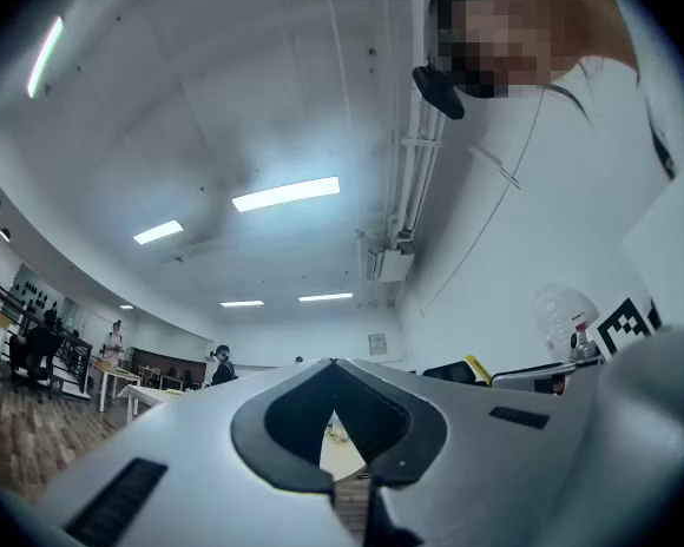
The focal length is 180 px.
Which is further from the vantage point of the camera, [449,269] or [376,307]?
[376,307]

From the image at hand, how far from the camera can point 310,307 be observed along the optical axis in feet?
17.61

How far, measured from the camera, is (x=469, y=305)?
70.99 inches

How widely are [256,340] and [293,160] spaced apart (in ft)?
16.38

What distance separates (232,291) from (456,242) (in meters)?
5.37

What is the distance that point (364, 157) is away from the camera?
7.136ft

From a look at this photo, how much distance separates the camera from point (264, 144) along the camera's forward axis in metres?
1.91

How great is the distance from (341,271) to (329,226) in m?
1.46

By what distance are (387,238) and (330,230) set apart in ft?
3.22

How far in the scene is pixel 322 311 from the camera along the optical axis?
5.30 m

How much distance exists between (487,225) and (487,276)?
49.6cm

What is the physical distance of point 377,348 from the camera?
468.7cm

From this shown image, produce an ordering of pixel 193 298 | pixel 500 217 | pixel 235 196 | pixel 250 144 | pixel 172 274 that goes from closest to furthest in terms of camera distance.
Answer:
pixel 500 217 < pixel 250 144 < pixel 235 196 < pixel 172 274 < pixel 193 298

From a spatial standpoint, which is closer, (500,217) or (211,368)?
(500,217)

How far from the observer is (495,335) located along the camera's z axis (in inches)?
53.98

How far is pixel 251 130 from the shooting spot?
1.72 metres

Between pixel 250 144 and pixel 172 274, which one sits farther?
pixel 172 274

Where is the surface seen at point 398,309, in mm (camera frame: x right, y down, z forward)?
(1618, 1042, 4961)

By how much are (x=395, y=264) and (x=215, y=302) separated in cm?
547.1

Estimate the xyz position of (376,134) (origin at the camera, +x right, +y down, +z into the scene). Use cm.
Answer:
(45.6, -178.4, 191.8)

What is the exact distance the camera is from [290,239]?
3050 mm

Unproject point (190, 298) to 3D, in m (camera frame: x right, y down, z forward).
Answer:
(-4.323, 0.741, 4.120)

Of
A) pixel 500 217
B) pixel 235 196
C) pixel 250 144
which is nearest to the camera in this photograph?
pixel 500 217
